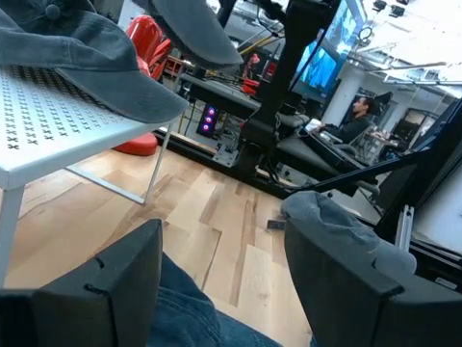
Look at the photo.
Is the grey cap at (68, 48) sitting left or right of the fingertips?
a) left
b) right
Answer: a
What advance is still needed to bring the fingertips level with the grey cap at (68, 48)?
a) 47.9 centimeters
b) 25.3 centimeters
c) 171.5 centimeters
d) 90.6 centimeters
Answer: b
Which way, up or down in its own camera frame, should the end effector shift to point directly at the grey cap at (68, 48)?
a) up
b) down
Answer: a
